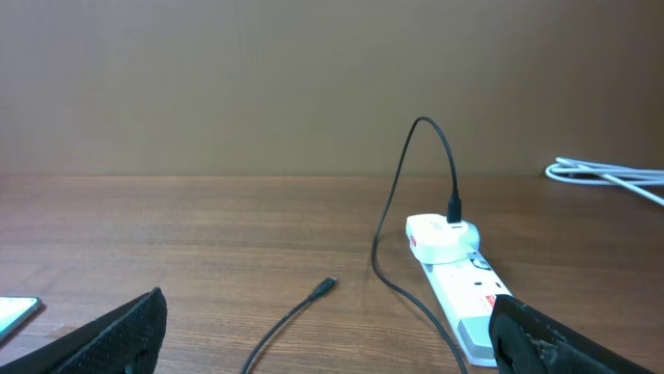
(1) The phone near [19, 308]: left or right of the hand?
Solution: left
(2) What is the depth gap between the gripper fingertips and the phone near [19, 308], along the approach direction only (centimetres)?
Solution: approx. 19 cm
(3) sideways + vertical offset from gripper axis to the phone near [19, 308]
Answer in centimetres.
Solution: left: 32 cm, down: 19 cm
